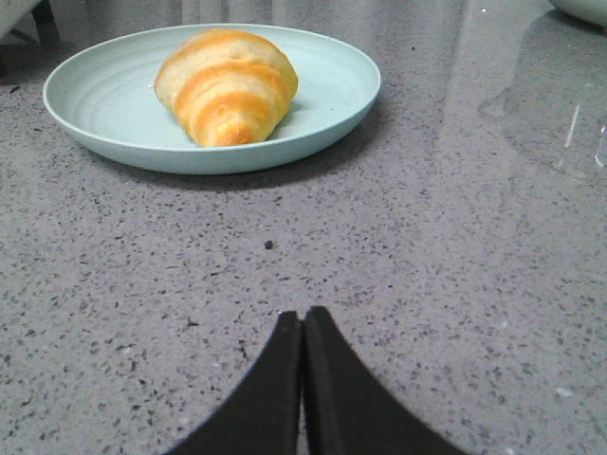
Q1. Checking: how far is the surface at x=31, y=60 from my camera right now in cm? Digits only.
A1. 37.5

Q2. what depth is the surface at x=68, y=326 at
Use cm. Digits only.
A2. 16.5

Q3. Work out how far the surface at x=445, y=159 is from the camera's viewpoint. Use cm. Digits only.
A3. 25.9

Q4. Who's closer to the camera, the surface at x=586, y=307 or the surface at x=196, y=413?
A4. surface at x=196, y=413

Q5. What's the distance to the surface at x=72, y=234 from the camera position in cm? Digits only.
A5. 20.4

